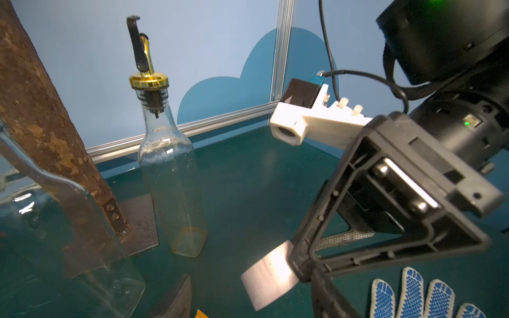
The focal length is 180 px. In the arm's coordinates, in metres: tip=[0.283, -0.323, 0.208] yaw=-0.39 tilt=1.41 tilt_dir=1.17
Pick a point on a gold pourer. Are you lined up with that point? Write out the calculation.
Gold pourer: pixel (149, 82)
Where the gripper would land, going straight down: (249, 286)
Offset right in the image ≈ -0.099 m
Offset up in the image ≈ 0.135 m
Image right, in the arm's axes = (cos(yaw), sin(yaw)) = (cos(-0.39), sin(-0.39)) = (0.925, -0.380)
Image up, in the arm's axes = (-sin(yaw), cos(yaw)) = (0.380, 0.925)
Move = offset right × image right + offset up × image up = -0.099 × (0.925, -0.380) + 0.135 × (0.380, 0.925) = (-0.040, 0.162) m
Target = tip + move = (0.283, -0.323) + (-0.040, 0.162) = (0.243, -0.161) m
Distance to move = √((-0.040)² + 0.162²) = 0.167 m
Lined up (within 0.02 m)? 0.167 ≥ 0.02, so no
